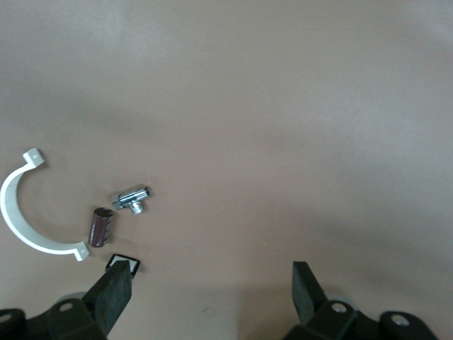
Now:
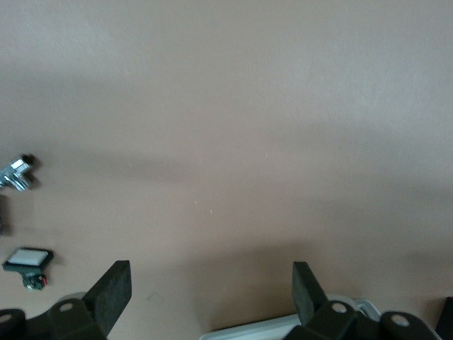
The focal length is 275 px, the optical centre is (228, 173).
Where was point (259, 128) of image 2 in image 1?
[327, 199]
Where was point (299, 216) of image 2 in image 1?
[339, 268]
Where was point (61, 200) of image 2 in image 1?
[160, 224]
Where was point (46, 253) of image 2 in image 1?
[136, 262]
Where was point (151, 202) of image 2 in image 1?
[230, 238]
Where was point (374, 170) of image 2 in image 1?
[404, 244]
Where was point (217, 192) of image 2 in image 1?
[282, 239]
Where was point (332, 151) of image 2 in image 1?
[376, 225]
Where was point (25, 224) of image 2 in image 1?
[125, 237]
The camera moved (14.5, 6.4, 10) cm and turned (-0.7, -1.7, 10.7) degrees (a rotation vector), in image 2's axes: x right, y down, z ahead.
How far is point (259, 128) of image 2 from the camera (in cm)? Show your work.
Match in image 1: (327, 199)
Lens distortion: small
With the camera's turn undone = (327, 199) rotated by (0.7, 1.7, -10.7) degrees = (339, 176)
Parallax in x = 339 - 259 = 80 px
Pixels from centre = 339 - 228 = 111 px
Depth = (focal length · move right - pixels from centre · move ahead) / parallax = (275 · 14.5 - 111 · 10) / 80 = (3987.5 - 1110) / 80 = 2877.5 / 80 = 36.0 cm
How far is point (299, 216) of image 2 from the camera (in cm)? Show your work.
Match in image 1: (339, 268)
Lens distortion: small
With the camera's turn undone = (339, 268) rotated by (0.7, 1.7, -10.7) degrees = (364, 242)
Parallax in x = 364 - 299 = 65 px
Pixels from centre = 364 - 228 = 136 px
Depth = (focal length · move right - pixels from centre · move ahead) / parallax = (275 · 14.5 - 136 · 10) / 65 = (3987.5 - 1360) / 65 = 2627.5 / 65 = 40.4 cm
